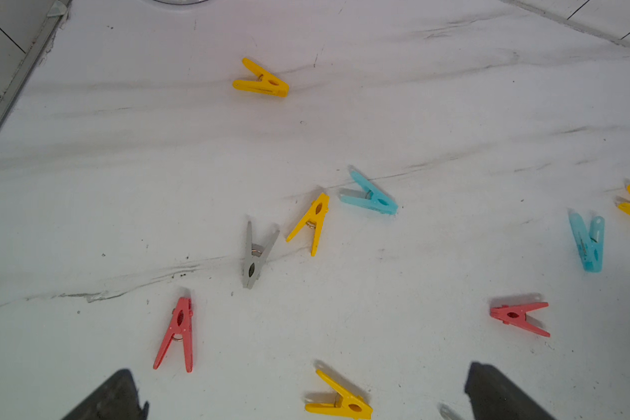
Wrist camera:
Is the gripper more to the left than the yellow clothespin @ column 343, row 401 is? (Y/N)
Y

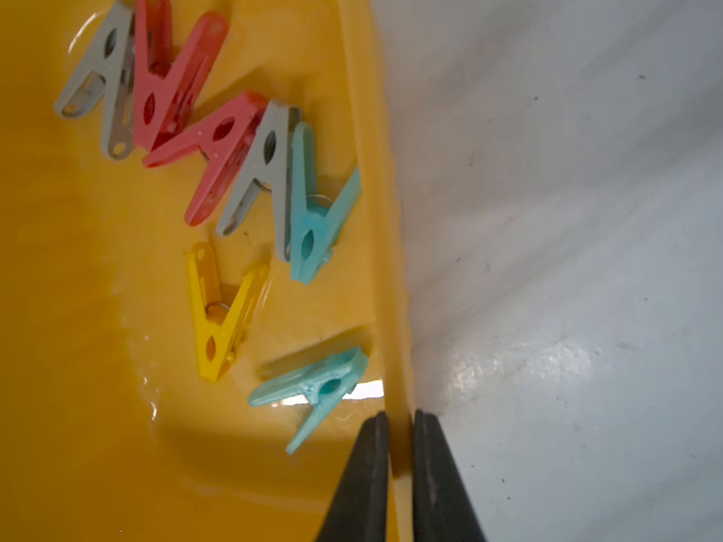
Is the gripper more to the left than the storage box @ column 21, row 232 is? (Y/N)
N

